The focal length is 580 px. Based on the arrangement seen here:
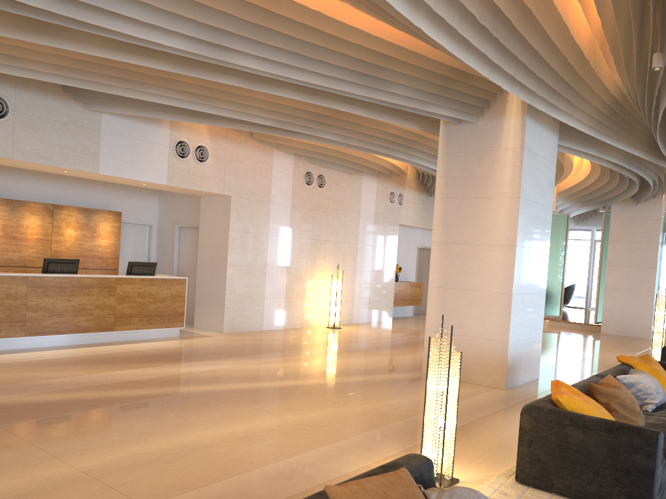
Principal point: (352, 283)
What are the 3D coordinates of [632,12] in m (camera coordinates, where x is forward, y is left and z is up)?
(4.85, -2.35, 2.28)

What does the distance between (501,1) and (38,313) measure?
23.6ft

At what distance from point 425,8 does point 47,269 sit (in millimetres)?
6760

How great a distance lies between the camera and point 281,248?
1197cm

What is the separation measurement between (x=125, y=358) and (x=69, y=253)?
3868mm

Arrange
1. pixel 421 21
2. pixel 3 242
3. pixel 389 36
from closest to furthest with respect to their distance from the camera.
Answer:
1. pixel 421 21
2. pixel 389 36
3. pixel 3 242

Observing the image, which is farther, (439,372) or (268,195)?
(268,195)

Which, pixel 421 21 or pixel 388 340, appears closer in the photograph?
pixel 421 21

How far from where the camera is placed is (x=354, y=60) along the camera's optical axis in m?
6.42

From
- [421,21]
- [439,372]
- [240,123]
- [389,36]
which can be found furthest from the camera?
[240,123]

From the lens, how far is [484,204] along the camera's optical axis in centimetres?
768

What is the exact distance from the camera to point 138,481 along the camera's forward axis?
3.80 meters

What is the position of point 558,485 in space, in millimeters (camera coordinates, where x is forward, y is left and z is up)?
(3982, -1418, -1402)

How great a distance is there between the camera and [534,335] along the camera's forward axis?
819cm

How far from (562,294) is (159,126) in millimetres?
12935

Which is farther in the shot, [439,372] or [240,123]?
[240,123]

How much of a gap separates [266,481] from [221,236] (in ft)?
24.9

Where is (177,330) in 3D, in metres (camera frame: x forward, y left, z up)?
(10.14, 3.08, -0.84)

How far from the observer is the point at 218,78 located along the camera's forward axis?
21.8ft

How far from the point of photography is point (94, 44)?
595 cm

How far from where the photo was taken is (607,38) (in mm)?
5817

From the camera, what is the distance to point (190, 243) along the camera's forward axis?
1202 cm

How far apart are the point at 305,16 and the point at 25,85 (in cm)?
454
